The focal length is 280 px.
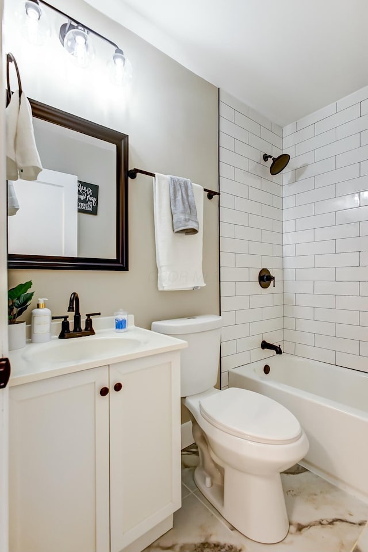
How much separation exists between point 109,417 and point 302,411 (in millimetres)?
1191

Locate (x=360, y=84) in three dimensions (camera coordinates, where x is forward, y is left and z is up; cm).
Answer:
(203, -128, 139)

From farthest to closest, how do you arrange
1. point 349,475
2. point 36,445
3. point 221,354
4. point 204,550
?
point 221,354 > point 349,475 > point 204,550 > point 36,445

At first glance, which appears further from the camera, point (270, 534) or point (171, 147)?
point (171, 147)

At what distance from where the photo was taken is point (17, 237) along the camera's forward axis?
4.01 feet

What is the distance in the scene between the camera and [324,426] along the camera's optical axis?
154 centimetres

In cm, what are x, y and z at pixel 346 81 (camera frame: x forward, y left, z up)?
(202, -117, 140)

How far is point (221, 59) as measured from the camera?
182 centimetres

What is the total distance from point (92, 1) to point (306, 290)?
2371 mm

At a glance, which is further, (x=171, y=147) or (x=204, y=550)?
(x=171, y=147)

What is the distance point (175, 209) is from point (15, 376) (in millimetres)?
1169

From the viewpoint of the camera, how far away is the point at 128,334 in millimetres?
1368

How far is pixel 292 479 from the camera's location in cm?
154

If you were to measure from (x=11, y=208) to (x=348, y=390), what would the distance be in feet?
7.86

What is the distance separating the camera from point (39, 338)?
1178mm

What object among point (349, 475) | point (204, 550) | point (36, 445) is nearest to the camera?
point (36, 445)

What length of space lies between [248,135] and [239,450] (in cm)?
219

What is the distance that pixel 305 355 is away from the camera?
2.39 meters

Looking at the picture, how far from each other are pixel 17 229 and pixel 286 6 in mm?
1770

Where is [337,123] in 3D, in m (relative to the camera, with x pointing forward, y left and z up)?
(2.21, -1.21, 1.20)

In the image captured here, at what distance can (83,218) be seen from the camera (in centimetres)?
142

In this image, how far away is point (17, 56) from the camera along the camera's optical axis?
4.03ft

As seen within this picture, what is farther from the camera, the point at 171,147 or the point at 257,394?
the point at 171,147
